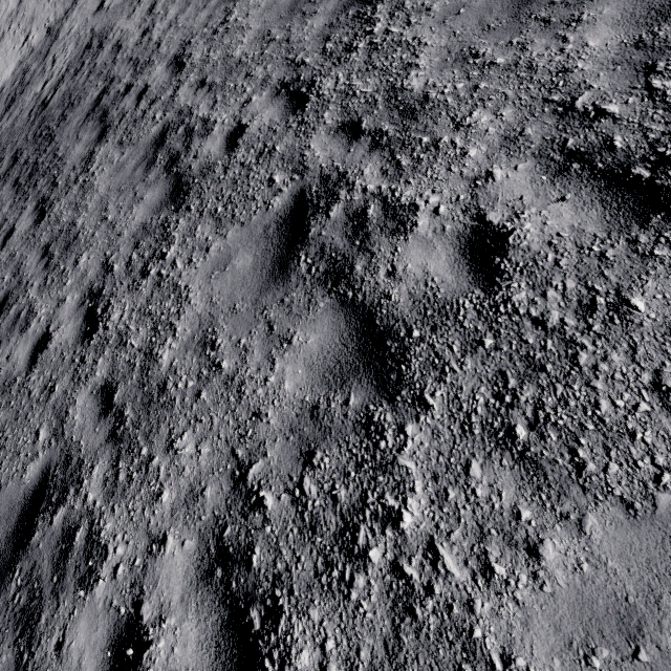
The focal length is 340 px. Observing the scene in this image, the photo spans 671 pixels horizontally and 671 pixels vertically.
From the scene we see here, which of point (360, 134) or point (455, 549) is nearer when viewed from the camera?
point (455, 549)

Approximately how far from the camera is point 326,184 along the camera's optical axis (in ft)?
12.1

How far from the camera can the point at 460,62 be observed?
11.9 feet

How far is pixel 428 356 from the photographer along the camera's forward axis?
249 centimetres

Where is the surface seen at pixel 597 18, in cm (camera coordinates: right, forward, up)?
(244, 313, 296)

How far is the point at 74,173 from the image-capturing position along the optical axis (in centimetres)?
690

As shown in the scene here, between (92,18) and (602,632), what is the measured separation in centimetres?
1819

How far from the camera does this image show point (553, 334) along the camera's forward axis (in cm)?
222

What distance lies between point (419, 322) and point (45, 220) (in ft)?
25.3

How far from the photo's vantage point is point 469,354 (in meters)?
2.38

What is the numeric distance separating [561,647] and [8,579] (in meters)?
4.63

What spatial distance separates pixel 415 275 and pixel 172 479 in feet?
9.05

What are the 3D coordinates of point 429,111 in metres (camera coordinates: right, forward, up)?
(0.98, 3.51, 2.34)

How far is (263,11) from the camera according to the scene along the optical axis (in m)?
6.29

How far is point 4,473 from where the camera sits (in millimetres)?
3928

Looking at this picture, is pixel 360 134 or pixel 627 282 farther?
pixel 360 134

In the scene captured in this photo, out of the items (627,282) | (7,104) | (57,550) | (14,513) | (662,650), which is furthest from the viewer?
(7,104)

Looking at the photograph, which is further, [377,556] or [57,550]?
[57,550]

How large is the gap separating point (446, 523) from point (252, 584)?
4.66 ft

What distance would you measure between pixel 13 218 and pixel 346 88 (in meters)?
7.82

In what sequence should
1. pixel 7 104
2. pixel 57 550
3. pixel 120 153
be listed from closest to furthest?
pixel 57 550 → pixel 120 153 → pixel 7 104

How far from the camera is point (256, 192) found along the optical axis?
13.6ft

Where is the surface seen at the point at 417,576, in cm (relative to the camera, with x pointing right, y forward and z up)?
(49, 199, -143)
